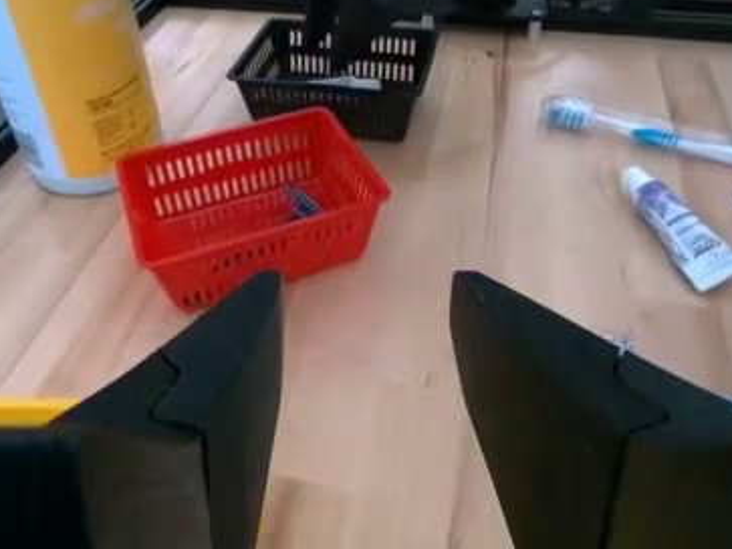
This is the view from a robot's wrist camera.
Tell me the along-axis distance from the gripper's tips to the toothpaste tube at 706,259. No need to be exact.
About 26 cm along the axis.
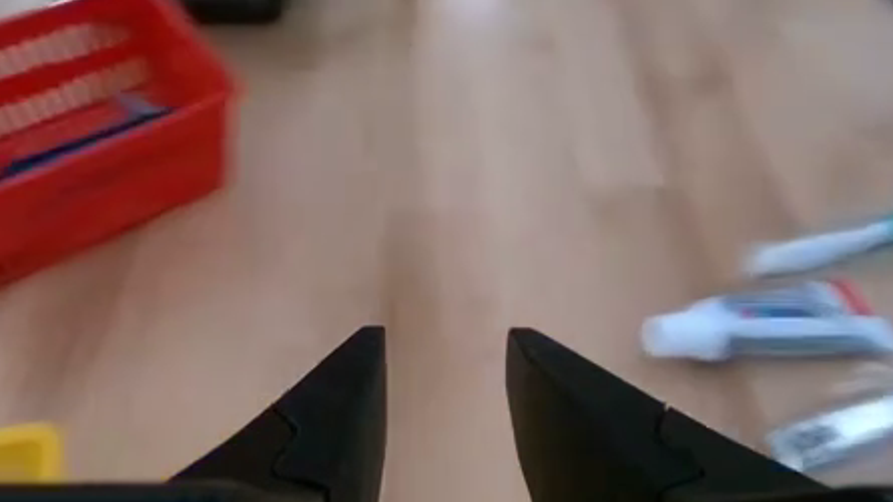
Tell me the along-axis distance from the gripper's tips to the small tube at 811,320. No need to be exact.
About 13 cm along the axis.
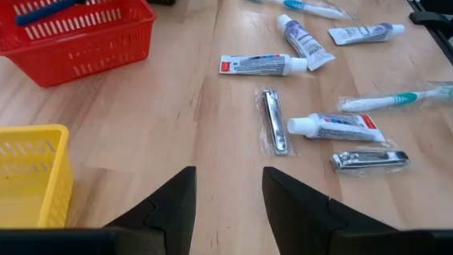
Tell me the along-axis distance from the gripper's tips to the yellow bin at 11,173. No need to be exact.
About 9 cm along the axis.
